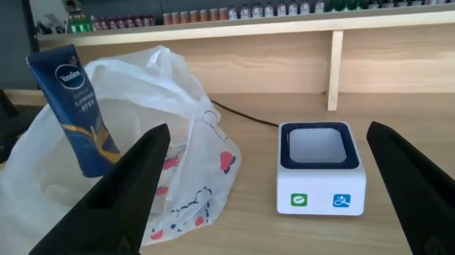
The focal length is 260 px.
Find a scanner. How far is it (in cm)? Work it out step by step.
Location: (320, 170)
Opposite edges: (278, 167), (364, 169)
Span in pixels = √((364 - 278)² + (169 - 167)²) = 86 px
Physical span ≈ 9.1 cm
Depth = focal length · physical span / span in pixels = 260 · 9.1 / 86 = 27.5 cm
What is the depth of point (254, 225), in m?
0.294
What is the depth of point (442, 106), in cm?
50.5
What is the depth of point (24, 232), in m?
0.251
